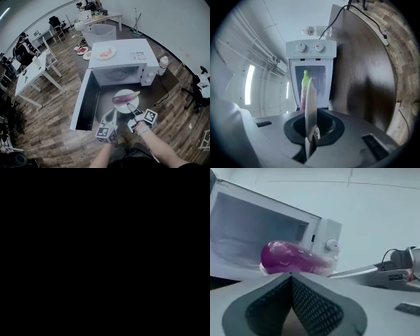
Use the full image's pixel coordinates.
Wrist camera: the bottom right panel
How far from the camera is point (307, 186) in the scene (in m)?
2.182

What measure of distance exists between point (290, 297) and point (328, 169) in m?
2.575

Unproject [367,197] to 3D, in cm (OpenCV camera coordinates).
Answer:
(93.4, -88.0, 186.1)

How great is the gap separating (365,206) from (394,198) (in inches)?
20.62

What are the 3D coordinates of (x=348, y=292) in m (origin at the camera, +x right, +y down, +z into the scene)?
(0.022, 0.027, 0.084)

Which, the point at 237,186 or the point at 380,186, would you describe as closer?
the point at 237,186

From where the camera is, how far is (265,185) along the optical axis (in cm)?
251.8

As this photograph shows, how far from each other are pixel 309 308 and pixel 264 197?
27.6cm

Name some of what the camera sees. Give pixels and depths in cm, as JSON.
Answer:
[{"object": "eggplant", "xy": [291, 257], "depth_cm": 13.6}]

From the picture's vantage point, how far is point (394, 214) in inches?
68.50

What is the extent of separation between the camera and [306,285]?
94 mm

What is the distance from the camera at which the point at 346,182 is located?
1955 mm

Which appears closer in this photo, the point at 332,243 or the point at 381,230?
the point at 332,243

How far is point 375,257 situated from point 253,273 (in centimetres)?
188.3

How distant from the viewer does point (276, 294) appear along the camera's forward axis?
0.301 feet

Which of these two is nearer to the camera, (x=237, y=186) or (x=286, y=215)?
(x=237, y=186)

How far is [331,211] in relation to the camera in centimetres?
205.2

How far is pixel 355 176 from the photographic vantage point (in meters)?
1.904
